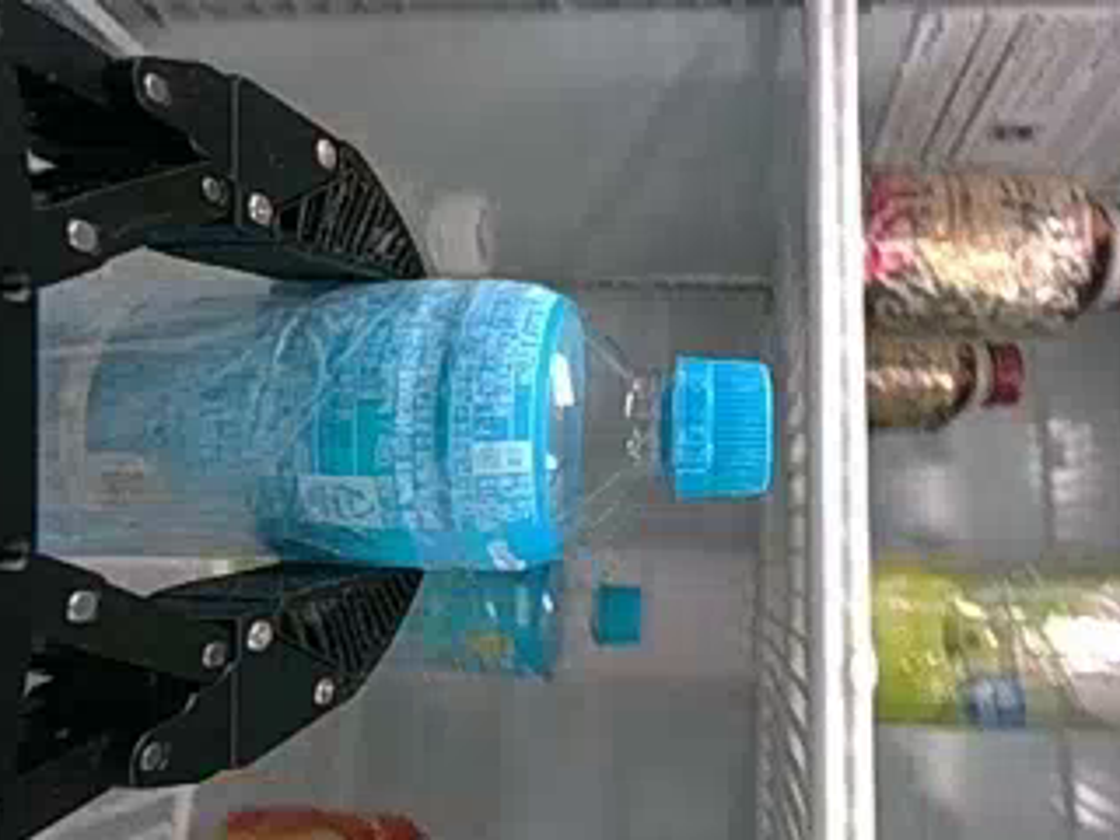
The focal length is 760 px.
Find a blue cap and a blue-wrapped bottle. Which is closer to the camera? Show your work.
Blue cap: pixel (719, 418), depth ≈ 17.5 cm
Blue-wrapped bottle: pixel (407, 425), depth ≈ 15.3 cm
Depths: 15.3 < 17.5
Answer: blue-wrapped bottle
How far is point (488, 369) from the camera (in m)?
0.153
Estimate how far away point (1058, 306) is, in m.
0.268
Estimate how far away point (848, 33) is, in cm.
23.0
